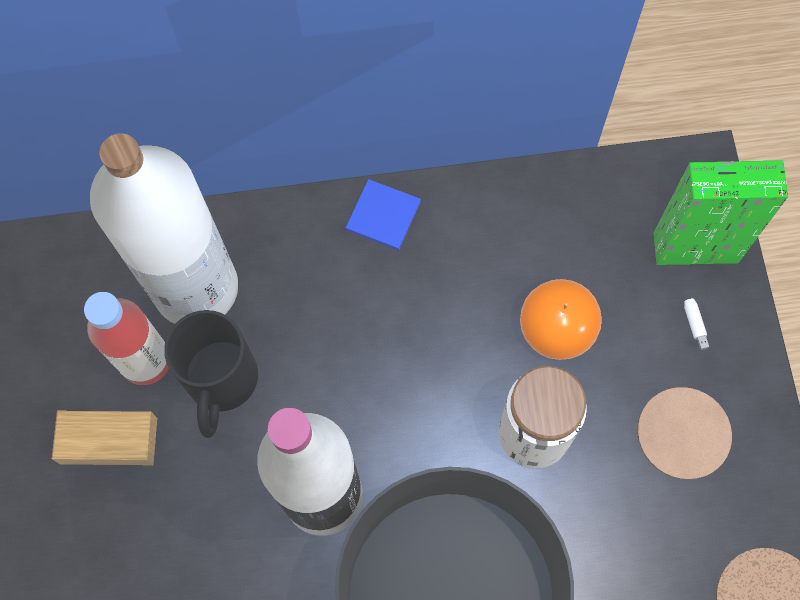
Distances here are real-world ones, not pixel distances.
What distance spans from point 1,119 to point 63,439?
0.682 meters

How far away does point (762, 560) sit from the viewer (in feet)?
3.484

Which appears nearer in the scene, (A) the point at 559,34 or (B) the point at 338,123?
(A) the point at 559,34

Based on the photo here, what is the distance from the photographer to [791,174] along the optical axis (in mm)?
2227

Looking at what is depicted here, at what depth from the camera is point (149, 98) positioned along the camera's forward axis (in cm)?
159.1

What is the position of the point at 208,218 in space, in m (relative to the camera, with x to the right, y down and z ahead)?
(-0.168, -0.072, 0.999)

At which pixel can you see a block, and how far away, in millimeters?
[104, 438], 1082 millimeters

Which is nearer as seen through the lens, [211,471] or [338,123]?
[211,471]

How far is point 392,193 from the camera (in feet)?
3.886

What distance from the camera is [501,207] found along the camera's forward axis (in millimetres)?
1185

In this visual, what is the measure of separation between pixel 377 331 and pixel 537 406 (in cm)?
22.4

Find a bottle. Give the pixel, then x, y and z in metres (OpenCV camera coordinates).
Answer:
(126,338), at (-0.243, 0.034, 1.013)

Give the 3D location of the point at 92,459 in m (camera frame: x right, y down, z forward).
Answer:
(-0.291, 0.151, 1.078)

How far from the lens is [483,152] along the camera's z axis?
189.3 centimetres

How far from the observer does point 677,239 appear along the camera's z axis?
1.095 metres

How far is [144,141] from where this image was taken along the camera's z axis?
1707 mm

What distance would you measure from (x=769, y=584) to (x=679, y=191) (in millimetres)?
373

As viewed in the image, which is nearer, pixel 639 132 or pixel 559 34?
pixel 559 34

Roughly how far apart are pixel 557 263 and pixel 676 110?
122.7 centimetres
